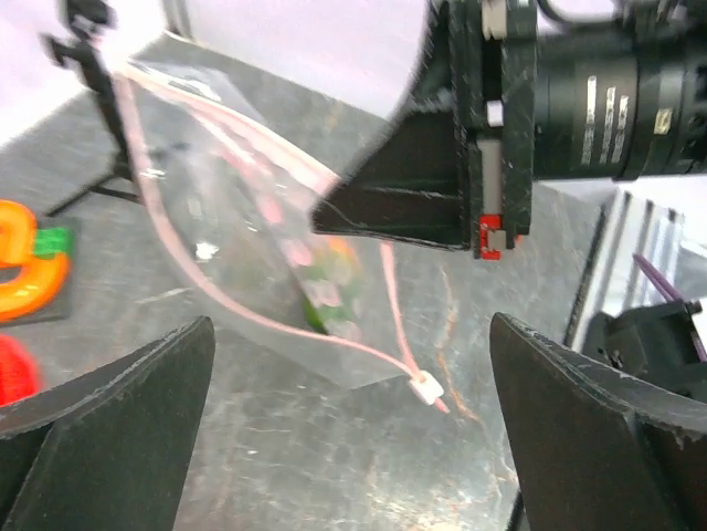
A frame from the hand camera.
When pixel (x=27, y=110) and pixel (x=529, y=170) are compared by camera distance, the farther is pixel (x=27, y=110).
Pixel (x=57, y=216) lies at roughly 54 centimetres from the camera.
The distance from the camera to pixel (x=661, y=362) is 35 centimetres.
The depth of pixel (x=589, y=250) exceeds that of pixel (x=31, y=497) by 52 centimetres.
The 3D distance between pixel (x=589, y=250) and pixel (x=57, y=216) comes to 63 centimetres.
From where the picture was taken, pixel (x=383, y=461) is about 43 centimetres away.
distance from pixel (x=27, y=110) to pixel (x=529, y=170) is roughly 69 centimetres
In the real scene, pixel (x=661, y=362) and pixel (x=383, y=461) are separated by 24 centimetres, point to point.
